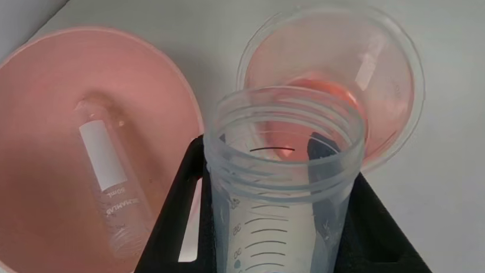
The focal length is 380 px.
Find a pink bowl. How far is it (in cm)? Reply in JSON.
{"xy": [27, 180], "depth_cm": 25.4}
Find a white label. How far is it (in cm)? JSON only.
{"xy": [101, 150], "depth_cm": 23.7}
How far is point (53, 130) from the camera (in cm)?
26.7
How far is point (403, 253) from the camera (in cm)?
7.8
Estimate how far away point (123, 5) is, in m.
0.30
